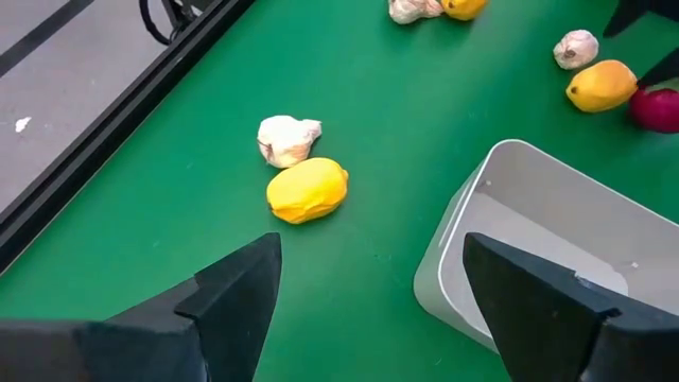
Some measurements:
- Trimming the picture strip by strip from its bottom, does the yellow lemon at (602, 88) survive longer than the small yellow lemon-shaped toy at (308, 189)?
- Yes
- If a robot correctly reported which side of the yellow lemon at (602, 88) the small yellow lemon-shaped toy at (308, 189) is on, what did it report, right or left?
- Left
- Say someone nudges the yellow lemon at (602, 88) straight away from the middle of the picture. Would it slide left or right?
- Right
